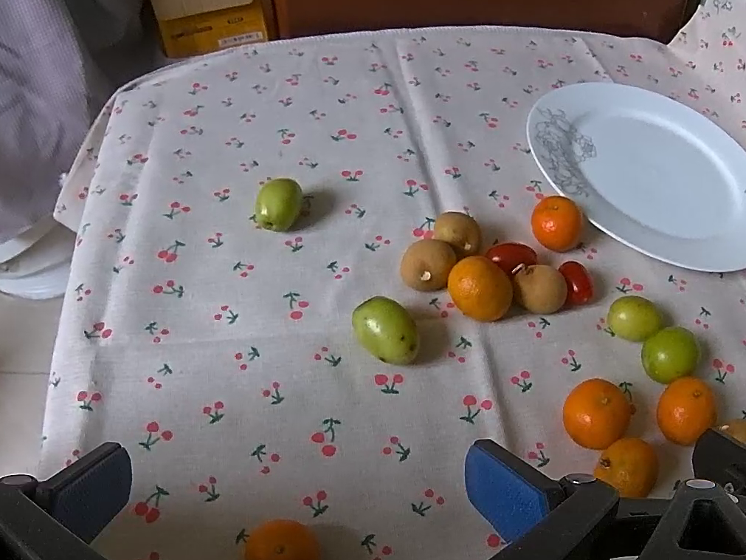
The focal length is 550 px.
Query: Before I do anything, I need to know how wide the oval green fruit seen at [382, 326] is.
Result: about 35 mm
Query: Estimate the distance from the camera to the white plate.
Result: about 329 mm
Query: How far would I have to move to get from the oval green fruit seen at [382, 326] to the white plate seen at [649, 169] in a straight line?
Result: about 250 mm
